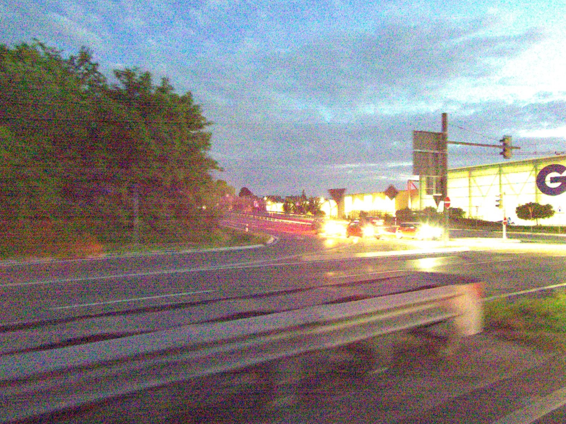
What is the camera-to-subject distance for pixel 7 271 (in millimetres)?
11168

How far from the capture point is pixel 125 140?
22.9 m

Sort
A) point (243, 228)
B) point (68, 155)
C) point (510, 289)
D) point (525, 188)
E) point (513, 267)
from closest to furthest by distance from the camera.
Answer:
point (510, 289) → point (513, 267) → point (68, 155) → point (243, 228) → point (525, 188)

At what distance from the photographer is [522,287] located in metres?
7.58

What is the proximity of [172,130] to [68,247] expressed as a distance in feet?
30.9

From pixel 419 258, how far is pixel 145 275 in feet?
33.3

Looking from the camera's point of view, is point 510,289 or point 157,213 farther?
point 157,213

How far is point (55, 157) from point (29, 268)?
1000cm

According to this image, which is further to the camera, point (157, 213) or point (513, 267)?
point (157, 213)

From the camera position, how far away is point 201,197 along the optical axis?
25.2 meters

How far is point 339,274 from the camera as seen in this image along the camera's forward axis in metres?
9.69

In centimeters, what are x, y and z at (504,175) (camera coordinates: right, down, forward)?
(4060, -643, 6599)

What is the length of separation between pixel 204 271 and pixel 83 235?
11833mm

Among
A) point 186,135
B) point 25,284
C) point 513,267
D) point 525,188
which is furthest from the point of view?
point 525,188

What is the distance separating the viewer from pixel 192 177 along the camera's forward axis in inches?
927

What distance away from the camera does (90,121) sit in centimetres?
2239

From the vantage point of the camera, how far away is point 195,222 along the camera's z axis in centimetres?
2544

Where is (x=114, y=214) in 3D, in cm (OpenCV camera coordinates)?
(-1029, 14, 2206)

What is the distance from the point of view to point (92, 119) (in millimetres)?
22256

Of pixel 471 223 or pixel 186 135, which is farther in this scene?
pixel 471 223

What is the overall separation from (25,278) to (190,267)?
4452mm

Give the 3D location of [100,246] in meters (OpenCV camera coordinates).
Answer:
(-9.63, 1.77, 19.01)

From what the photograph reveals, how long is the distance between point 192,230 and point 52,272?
1489 centimetres
